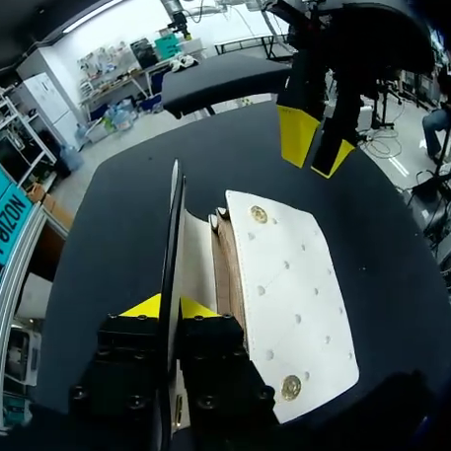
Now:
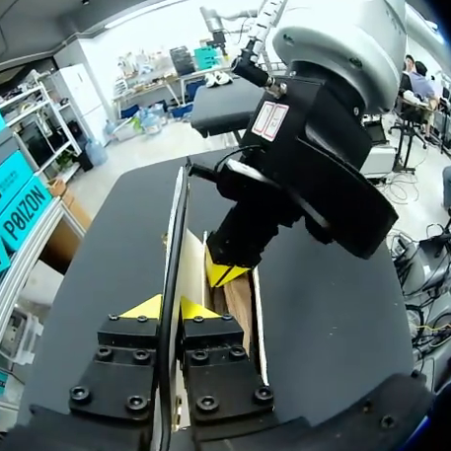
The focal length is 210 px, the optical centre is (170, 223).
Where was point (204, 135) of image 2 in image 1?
[178, 116]
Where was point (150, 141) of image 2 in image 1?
[123, 137]
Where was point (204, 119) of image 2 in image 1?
[177, 99]
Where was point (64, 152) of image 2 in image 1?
[40, 163]
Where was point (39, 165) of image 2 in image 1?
[17, 180]
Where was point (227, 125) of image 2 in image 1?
[199, 101]
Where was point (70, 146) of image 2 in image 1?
[45, 156]
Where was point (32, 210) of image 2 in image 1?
[13, 220]
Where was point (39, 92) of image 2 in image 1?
[6, 107]
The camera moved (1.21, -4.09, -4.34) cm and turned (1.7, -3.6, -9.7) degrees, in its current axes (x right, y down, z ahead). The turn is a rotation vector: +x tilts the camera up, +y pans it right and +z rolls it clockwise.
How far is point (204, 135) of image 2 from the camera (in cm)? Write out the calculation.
Match in image 1: (178, 116)
Lens distortion: too large to triangulate
Depth ≈ 100.1 cm
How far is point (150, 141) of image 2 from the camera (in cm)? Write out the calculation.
Match in image 1: (123, 137)
Lens distortion: too large to triangulate
Depth ≈ 354.2 cm
